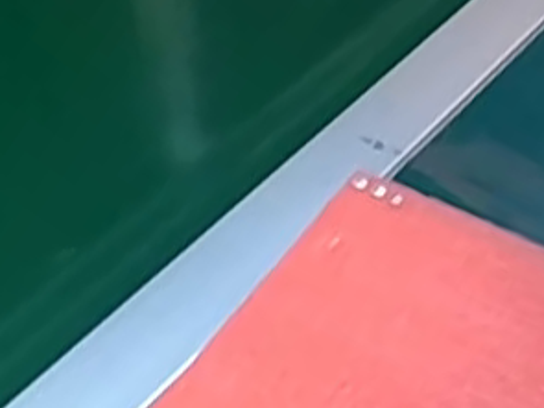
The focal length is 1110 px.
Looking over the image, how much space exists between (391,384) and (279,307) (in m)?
0.052

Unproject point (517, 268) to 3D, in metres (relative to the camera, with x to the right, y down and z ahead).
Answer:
(0.094, 0.025, 0.420)

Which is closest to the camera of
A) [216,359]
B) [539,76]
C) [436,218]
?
[216,359]

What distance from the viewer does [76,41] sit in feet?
4.077

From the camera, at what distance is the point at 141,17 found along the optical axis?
1.267 meters

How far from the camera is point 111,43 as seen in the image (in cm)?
127.3

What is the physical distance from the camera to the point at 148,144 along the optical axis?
1393 mm

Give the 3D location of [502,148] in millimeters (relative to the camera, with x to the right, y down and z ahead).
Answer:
(102, -25, 486)

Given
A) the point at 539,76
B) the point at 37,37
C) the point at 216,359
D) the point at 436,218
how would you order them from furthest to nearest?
the point at 37,37 → the point at 539,76 → the point at 436,218 → the point at 216,359

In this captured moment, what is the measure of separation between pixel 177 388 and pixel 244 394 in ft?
0.076

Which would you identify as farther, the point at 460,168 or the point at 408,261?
the point at 460,168

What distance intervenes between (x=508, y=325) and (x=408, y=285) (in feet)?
0.132

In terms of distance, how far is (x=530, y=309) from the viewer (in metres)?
0.408

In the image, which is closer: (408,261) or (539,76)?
(408,261)

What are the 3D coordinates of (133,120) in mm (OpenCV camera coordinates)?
(-162, -98, 1355)

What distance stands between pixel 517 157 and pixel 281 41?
41.62 inches

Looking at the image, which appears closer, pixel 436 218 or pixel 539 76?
pixel 436 218

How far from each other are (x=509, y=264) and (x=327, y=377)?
3.50 inches

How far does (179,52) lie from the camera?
1.342 m

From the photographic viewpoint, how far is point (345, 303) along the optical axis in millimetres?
410

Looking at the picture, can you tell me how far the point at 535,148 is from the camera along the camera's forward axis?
1.611 ft

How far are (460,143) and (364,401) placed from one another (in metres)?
0.150

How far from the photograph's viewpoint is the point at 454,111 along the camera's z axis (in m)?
0.495
